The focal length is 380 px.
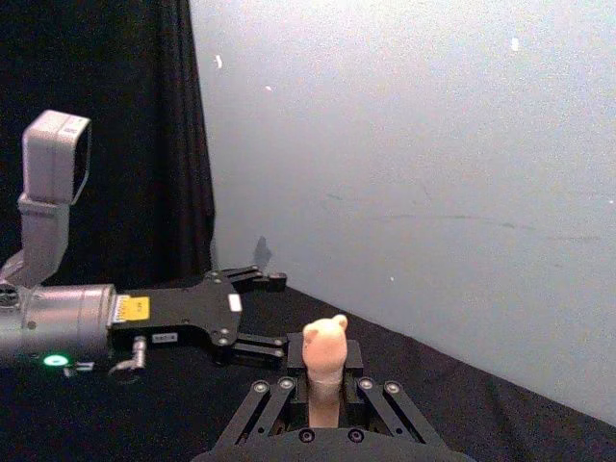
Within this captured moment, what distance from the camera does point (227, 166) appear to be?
2.795 ft

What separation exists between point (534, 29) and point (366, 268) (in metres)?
0.354

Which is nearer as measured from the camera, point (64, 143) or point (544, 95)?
point (64, 143)

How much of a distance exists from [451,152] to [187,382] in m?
0.409

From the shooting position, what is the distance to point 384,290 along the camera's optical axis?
1.821 feet

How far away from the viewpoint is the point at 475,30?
0.401m

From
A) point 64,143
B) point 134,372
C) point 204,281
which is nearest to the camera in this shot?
point 64,143

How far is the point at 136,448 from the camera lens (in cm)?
34.0

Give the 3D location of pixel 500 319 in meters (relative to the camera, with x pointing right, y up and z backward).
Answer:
(0.221, -0.100, -0.429)

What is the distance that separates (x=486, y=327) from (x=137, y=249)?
2.504ft

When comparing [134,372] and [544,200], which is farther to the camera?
[544,200]

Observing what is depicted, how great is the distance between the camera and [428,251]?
488mm

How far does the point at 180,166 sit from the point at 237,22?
334 mm

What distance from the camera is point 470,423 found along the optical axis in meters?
0.359

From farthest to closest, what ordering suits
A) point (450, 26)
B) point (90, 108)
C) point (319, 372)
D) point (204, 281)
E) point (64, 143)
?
point (90, 108), point (450, 26), point (204, 281), point (64, 143), point (319, 372)

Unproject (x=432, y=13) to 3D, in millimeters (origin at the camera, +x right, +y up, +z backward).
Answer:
(147, 252, -435)

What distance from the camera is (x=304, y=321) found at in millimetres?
582

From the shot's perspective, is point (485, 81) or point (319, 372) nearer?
point (319, 372)

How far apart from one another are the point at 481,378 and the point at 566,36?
35.7 centimetres

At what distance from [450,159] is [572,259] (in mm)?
164

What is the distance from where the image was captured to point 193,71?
34.40 inches

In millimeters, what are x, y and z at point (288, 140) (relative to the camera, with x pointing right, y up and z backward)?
(-31, 162, -672)

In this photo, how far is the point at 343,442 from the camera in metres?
0.093
